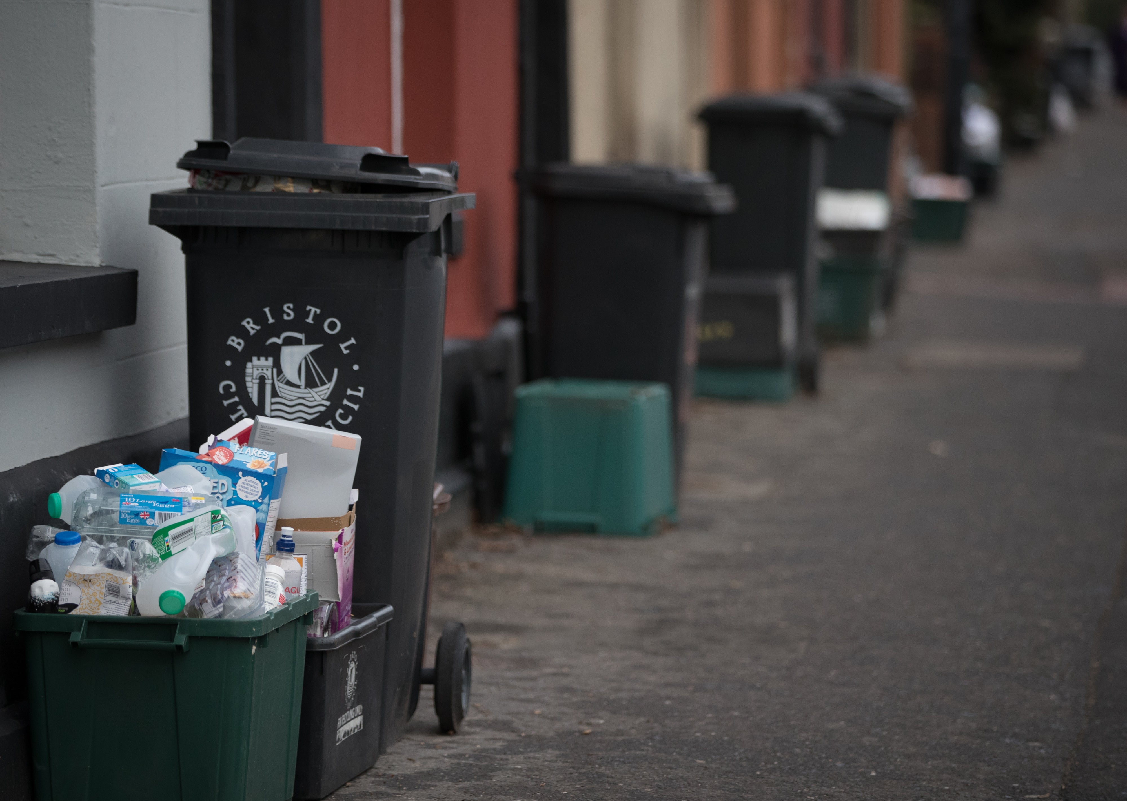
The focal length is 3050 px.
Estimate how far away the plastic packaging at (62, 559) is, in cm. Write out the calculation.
Edge pixels: (78, 533), (55, 580)
Real size: about 11.4 cm
Size in the image = sqrt((78 - 55)^2 + (580 - 533)^2) = 52 px
Distance from the camera = focal length * real size / size in the image = 3050 * 11.4 / 52 = 668.7 cm
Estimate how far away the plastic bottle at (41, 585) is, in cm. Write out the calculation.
Edge pixels: (45, 558), (41, 612)
Real size: about 11.7 cm
Size in the image = sqrt((45 - 41)^2 + (612 - 558)^2) = 54 px
Distance from the camera = focal length * real size / size in the image = 3050 * 11.7 / 54 = 660.8 cm
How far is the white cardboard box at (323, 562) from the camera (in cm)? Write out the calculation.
Edge pixels: (341, 516), (341, 617)
Real size: about 23.9 cm
Size in the image = 617 - 516 = 101 px
Distance from the camera = focal length * real size / size in the image = 3050 * 23.9 / 101 = 721.7 cm
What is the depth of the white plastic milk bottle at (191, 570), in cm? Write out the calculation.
Edge pixels: (142, 615), (230, 528)
Real size: about 26.0 cm
Size in the image = sqrt((230 - 142)^2 + (615 - 528)^2) = 124 px
Distance from the camera = focal length * real size / size in the image = 3050 * 26.0 / 124 = 639.5 cm
